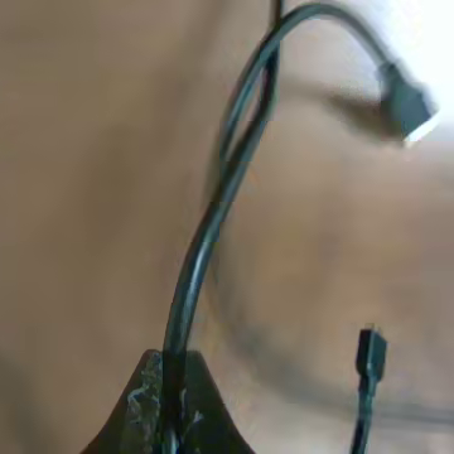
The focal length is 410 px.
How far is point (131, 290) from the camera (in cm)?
25.4
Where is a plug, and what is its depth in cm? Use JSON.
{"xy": [407, 107], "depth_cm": 23.1}
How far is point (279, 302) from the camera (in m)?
0.25
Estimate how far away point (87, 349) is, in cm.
26.0
